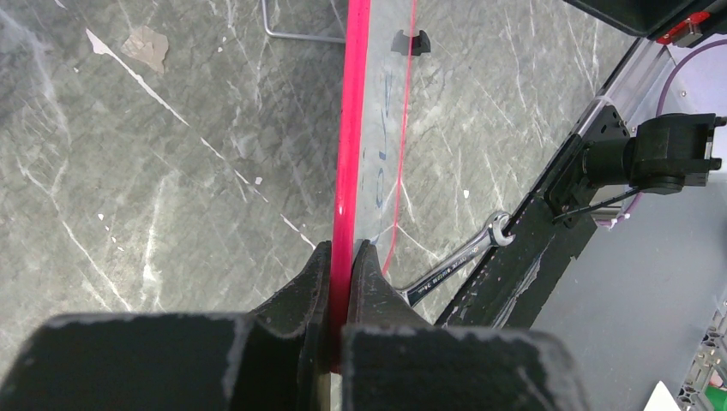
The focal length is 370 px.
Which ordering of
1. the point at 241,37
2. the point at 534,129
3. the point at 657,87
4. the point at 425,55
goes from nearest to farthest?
1. the point at 241,37
2. the point at 425,55
3. the point at 534,129
4. the point at 657,87

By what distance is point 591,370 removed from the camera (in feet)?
1.793

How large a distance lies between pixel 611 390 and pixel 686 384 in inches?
8.70

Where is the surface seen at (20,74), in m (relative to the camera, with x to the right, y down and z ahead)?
(-0.252, -0.098, 0.269)

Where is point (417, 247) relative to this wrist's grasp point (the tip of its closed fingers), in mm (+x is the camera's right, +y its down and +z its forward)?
(69, 27, 269)

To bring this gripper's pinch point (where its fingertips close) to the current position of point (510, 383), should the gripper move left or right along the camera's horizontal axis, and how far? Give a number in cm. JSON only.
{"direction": "right", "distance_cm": 1.9}

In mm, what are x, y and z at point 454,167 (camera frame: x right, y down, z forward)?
(109, -48, 439)

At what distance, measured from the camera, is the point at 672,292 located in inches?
25.17

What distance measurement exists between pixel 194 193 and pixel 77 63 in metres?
0.130

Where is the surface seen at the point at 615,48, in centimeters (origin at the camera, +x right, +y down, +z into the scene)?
(39.7, -25.0, 57.2)

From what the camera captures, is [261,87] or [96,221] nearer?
[96,221]

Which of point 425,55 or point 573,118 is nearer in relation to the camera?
point 425,55

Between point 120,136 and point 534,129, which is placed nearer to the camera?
point 120,136

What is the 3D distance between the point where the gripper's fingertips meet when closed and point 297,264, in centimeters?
22.1

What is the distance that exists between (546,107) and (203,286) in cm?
47.9

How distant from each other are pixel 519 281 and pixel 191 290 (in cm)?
38.7

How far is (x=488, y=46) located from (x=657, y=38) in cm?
30.6

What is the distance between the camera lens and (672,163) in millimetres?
406

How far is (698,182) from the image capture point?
409 millimetres

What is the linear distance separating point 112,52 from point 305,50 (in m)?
0.161

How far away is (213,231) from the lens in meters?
0.326

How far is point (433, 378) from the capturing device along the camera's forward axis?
32 mm

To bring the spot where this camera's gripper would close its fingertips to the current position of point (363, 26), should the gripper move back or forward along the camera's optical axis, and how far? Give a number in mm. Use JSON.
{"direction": "back", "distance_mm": 47}

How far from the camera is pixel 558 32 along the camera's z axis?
0.515 m

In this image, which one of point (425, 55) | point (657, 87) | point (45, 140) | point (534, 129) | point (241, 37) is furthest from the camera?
point (657, 87)

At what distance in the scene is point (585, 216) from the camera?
1.744 feet

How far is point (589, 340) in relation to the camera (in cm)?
54.4
